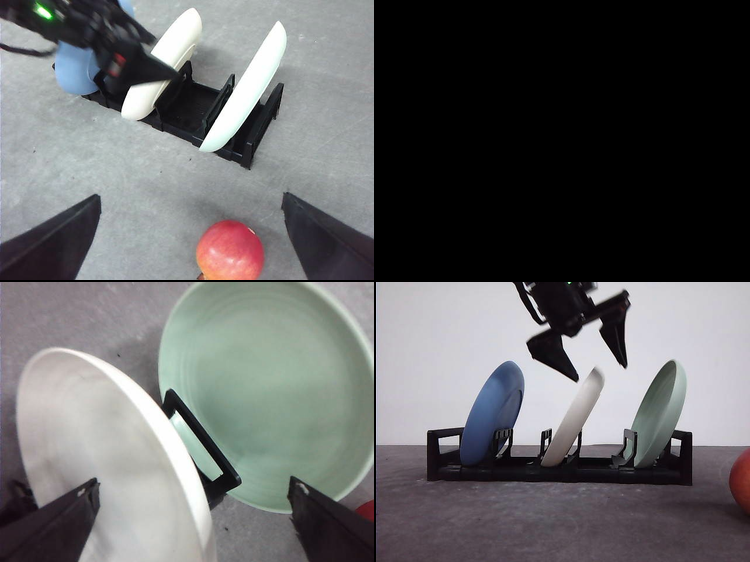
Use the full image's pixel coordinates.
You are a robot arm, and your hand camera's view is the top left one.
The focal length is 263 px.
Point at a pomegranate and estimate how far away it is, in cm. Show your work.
Pixel: (229, 251)
Edges: (196, 249), (263, 249)
Span in the image = 263 − 196 = 67 px
Actual span ≈ 8.0 cm
Depth = focal length × actual span ÷ span in the image = 263 × 8.0 ÷ 67 = 31.4 cm
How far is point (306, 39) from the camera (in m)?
0.538
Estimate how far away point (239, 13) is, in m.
0.615
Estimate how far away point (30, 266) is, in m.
0.075
